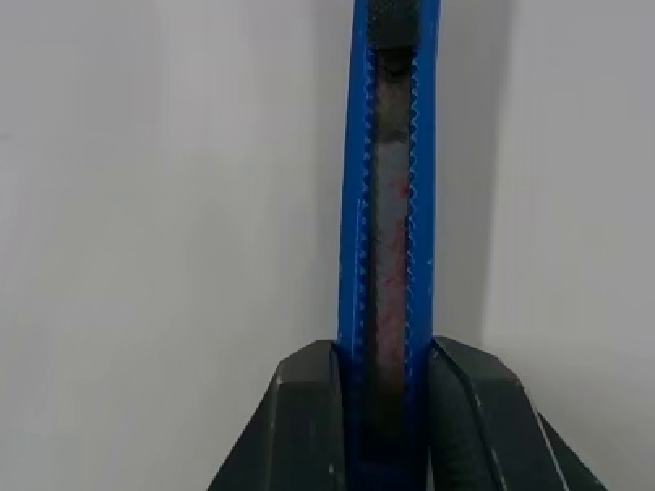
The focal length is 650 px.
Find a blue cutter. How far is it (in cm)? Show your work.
Pixel: (391, 221)
Edge pixels: (342, 233), (434, 236)
Apparent span = √((434 - 342)² + (236 - 233)²) = 92 px
Physical span ≈ 1.4 cm
Distance = focal length × physical span / apparent span = 650 × 1.4 / 92 = 9.9 cm
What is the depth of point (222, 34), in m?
0.12
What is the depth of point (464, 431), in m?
0.07
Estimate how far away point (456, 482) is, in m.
0.07
